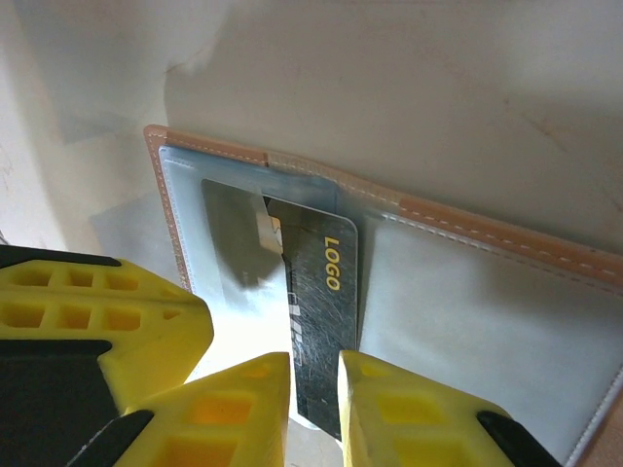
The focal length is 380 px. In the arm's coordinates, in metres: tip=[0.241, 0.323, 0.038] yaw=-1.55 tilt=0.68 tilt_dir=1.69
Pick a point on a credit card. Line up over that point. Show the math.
Credit card: pixel (318, 240)
Spot straight below the gripper: (366, 318)
Gap right in the image ≈ -0.017 m
Gap up in the image ≈ 0.020 m
Image right, in the arm's axes = (cos(yaw), sin(yaw)) = (cos(-1.55), sin(-1.55)) = (0.021, -1.000)
Image up, in the arm's axes = (-sin(yaw), cos(yaw)) = (1.000, 0.021)
Move = gap right × image right + gap up × image up = -0.017 × (0.021, -1.000) + 0.020 × (1.000, 0.021) = (0.020, 0.017) m
Goal = tip + move = (0.241, 0.323) + (0.020, 0.017) = (0.261, 0.340) m
Length of the move = √(0.020² + 0.017²) = 0.026 m
Lined up before the move (within 0.02 m)? 0.026 ≥ 0.02, so no
